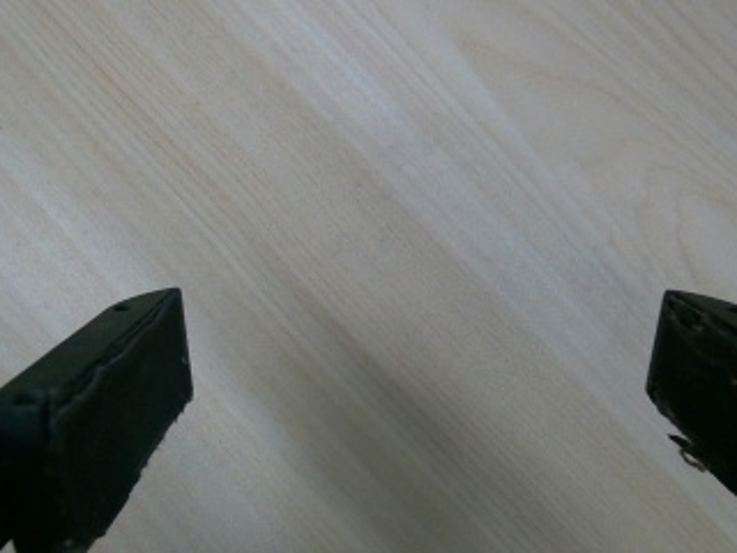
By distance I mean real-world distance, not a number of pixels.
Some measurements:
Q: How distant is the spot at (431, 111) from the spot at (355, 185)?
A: Approximately 3.5 centimetres.
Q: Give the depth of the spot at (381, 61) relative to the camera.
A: Roughly 16.1 centimetres from the viewpoint.
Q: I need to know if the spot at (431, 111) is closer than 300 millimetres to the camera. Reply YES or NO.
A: YES
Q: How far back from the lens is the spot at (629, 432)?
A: Maybe 14.9 centimetres.
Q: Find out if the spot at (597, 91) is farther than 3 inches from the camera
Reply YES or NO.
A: YES
